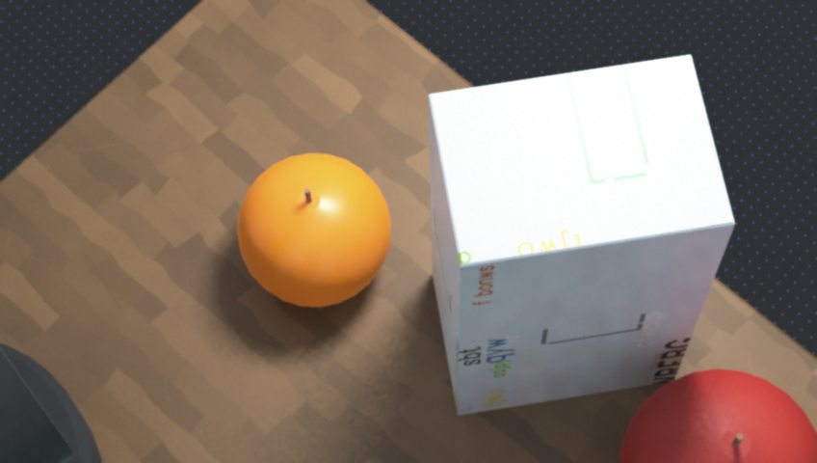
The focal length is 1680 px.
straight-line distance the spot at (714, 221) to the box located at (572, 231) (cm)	4.8
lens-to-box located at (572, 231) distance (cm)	56.5
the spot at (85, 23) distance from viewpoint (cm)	148.9
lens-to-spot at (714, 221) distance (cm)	56.6
